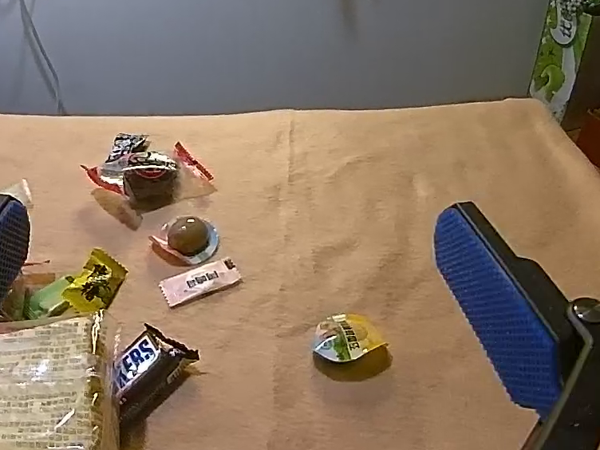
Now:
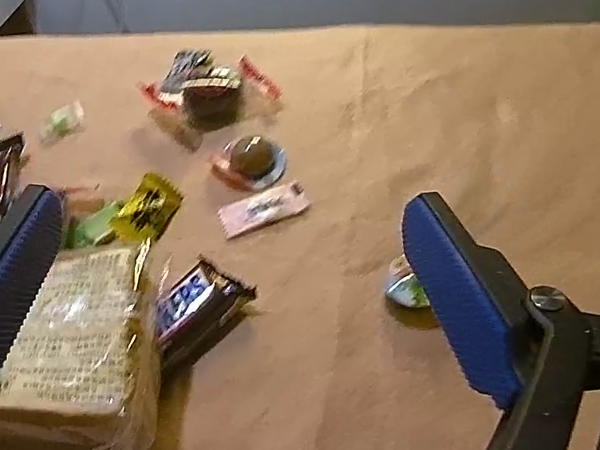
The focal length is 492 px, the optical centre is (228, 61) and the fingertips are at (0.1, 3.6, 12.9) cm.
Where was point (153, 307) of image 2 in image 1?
[110, 368]
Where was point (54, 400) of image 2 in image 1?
[31, 449]
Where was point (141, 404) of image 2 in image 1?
out of view
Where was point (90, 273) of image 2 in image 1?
[52, 339]
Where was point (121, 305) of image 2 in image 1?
[83, 367]
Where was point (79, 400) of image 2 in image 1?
[53, 449]
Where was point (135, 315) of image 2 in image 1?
[95, 375]
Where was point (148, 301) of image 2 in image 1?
[105, 362]
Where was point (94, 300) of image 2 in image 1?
[58, 363]
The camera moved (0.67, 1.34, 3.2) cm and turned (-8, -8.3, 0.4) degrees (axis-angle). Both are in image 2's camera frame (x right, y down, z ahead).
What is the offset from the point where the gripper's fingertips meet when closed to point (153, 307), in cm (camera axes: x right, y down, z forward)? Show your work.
In image 1: (110, 368)
Lens distortion: too large to triangulate
Depth ~ 18.4 cm
Right of the camera ~ -3.1 cm
Down from the camera ~ 10.2 cm
From the fingertips = (right, down, depth) - fingertips = (-3.1, 10.2, 18.4) - (0.1, 3.6, 12.9) = (-3.2, 6.6, 5.5) cm
Between the fingers? no
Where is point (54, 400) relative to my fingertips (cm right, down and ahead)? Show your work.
In image 1: (31, 449)
Lens distortion: too large to triangulate
Depth ~ 13.8 cm
Right of the camera ~ -6.3 cm
Down from the camera ~ 12.3 cm
From the fingertips = (right, down, depth) - fingertips = (-6.3, 12.3, 13.8) - (0.1, 3.6, 12.9) = (-6.4, 8.7, 0.9) cm
Between the fingers? no
